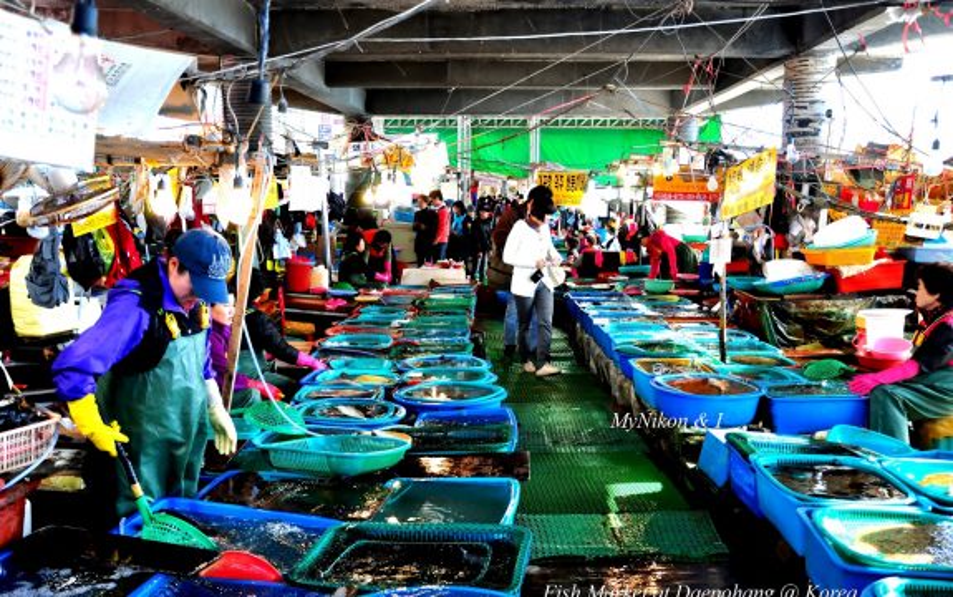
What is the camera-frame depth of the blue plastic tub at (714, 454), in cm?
484.0
